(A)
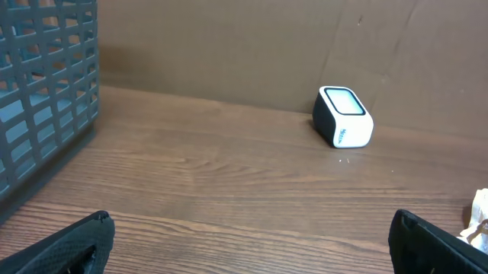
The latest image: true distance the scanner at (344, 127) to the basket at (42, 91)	0.466 m
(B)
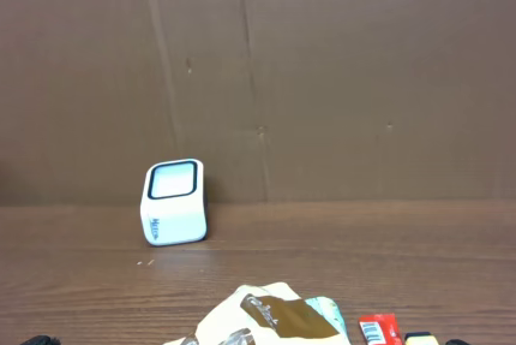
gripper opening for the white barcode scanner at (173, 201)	0.089 m
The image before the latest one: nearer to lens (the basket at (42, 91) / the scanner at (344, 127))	The basket
